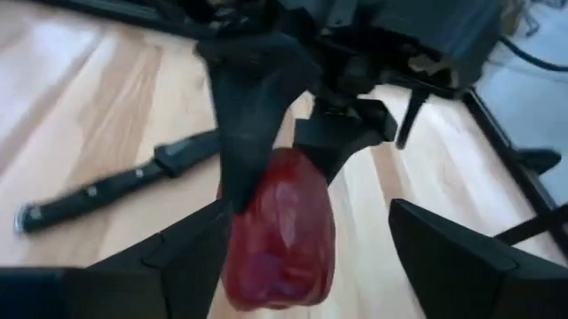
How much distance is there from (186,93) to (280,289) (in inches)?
11.13

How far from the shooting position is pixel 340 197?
305mm

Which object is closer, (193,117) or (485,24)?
(485,24)

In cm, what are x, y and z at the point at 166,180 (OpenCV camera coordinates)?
(-10.8, 1.7, 26.2)

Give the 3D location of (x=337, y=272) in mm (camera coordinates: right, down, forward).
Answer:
(46, 97, 253)

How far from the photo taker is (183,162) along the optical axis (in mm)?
262

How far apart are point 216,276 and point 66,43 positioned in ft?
1.247

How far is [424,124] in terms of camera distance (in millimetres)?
434

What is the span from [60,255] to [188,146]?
127mm

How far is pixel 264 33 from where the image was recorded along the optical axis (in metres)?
0.118

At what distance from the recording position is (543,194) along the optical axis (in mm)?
388

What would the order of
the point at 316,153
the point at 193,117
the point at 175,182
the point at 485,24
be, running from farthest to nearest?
the point at 193,117, the point at 175,182, the point at 316,153, the point at 485,24

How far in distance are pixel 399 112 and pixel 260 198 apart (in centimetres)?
36.7

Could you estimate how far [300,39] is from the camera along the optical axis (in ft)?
0.390

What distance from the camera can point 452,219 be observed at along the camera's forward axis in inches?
12.98

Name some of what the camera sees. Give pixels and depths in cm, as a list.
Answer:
- fruit [283, 228]: 11.8 cm

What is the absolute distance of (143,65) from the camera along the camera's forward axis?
348 millimetres

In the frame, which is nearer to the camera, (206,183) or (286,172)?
(286,172)
